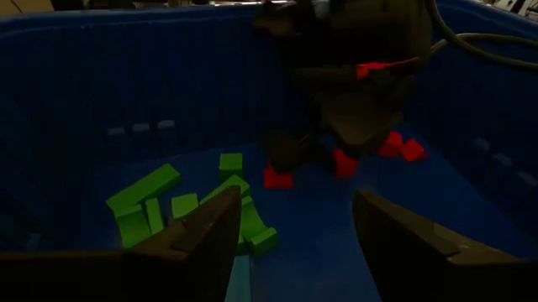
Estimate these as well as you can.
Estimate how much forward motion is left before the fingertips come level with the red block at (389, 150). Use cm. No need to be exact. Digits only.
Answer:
29
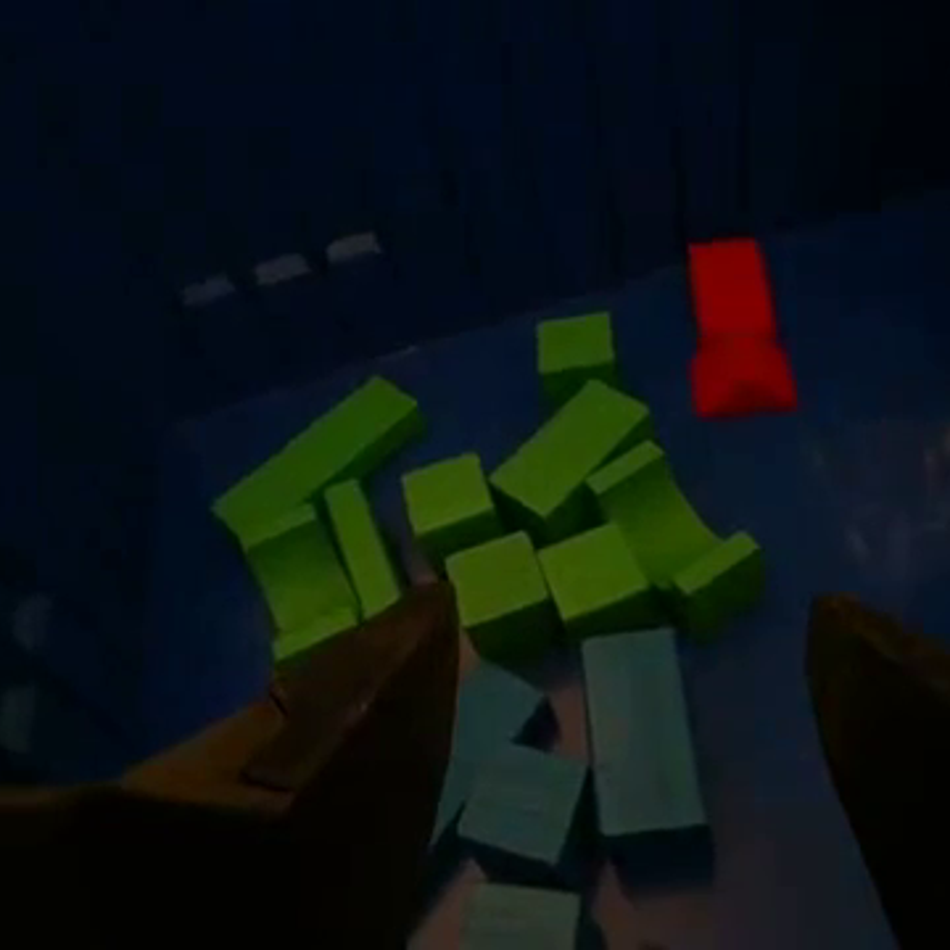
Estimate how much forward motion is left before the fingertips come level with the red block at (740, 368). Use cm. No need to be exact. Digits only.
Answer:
24
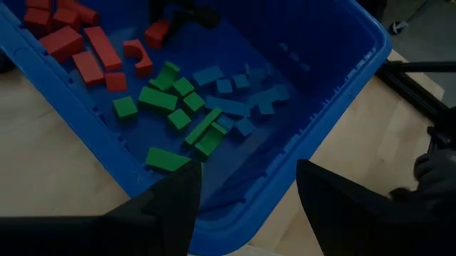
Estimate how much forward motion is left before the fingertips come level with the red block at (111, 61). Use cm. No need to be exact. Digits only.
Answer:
31
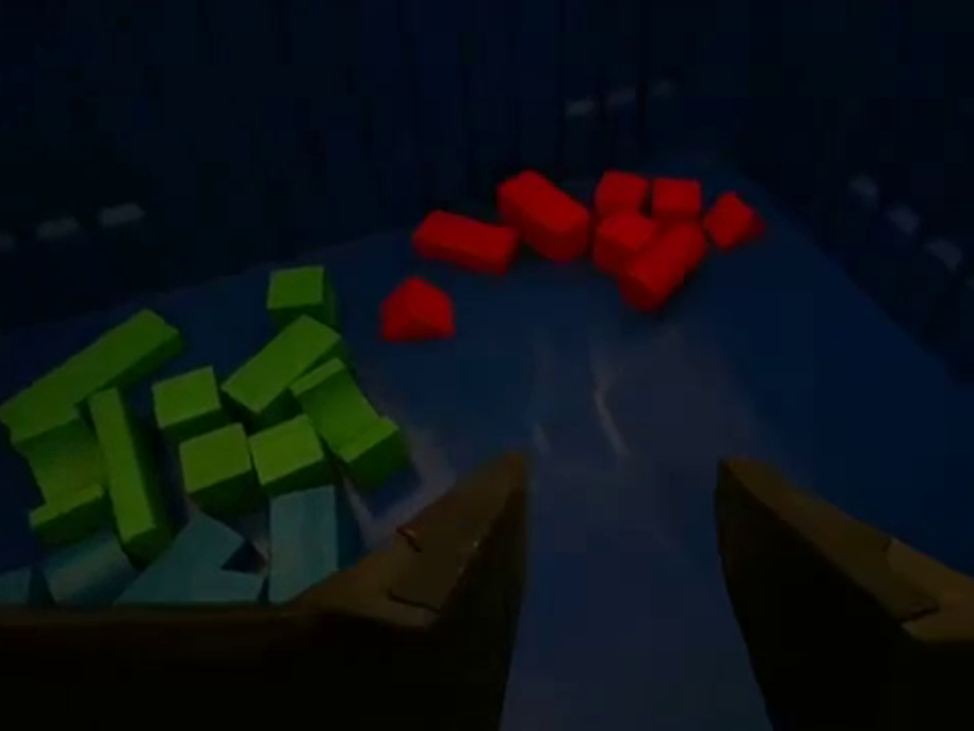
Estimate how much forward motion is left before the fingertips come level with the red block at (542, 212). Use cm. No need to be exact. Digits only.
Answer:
33
